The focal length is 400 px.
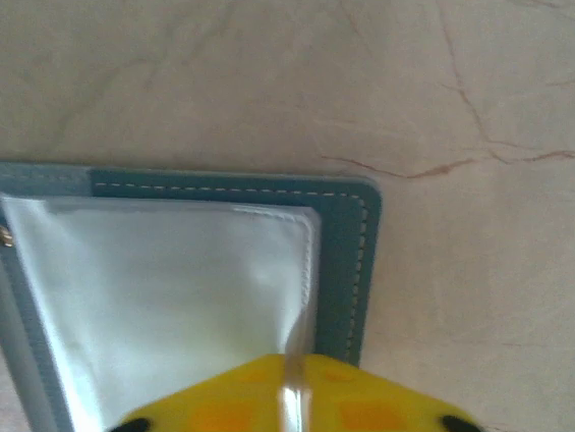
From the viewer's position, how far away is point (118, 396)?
106 mm

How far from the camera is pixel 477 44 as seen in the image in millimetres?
70

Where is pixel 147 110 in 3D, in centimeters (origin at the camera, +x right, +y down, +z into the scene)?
(-2.7, -2.0, 7.7)

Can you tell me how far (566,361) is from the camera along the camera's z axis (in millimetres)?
99

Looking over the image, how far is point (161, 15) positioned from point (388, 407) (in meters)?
0.078

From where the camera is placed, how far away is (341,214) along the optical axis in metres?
0.084

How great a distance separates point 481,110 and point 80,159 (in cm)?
7.9

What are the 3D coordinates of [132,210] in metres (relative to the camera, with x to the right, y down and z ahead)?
(-0.033, -0.001, 0.084)

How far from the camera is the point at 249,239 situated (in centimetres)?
8.6

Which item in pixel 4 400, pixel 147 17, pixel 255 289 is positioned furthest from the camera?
pixel 4 400

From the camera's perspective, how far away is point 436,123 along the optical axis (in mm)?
76

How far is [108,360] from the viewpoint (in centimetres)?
10.1

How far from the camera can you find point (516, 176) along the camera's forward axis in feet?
0.263

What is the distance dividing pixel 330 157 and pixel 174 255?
0.040 meters

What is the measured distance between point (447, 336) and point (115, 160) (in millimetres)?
86

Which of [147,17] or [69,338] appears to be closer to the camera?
[147,17]

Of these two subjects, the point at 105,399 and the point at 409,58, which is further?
the point at 105,399

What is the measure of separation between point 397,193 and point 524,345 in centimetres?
5.4

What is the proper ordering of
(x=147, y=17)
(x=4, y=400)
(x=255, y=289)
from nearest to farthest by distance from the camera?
(x=147, y=17) → (x=255, y=289) → (x=4, y=400)

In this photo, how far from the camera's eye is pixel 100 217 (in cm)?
8.5

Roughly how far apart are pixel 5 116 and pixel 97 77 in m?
0.021

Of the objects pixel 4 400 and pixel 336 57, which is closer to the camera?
pixel 336 57

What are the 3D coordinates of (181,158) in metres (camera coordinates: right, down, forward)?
(-0.021, -0.012, 0.081)
